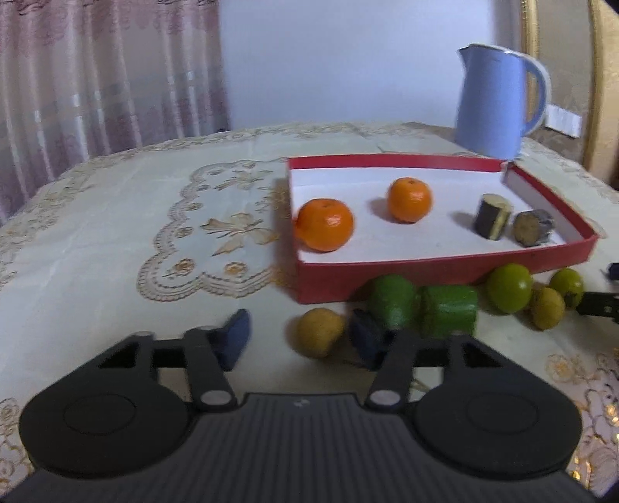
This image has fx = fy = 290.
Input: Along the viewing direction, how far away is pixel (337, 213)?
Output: Somewhere near 21.3cm.
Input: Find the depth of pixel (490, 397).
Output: Depth: 5.1cm.
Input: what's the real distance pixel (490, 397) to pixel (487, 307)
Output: About 14.3cm.
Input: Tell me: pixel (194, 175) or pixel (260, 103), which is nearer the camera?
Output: Pixel (194, 175) is in front.
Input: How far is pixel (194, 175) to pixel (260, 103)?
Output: Approximately 94.4cm.
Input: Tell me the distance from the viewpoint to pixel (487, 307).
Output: Estimated at 16.7cm.
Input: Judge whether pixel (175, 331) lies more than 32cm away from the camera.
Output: no
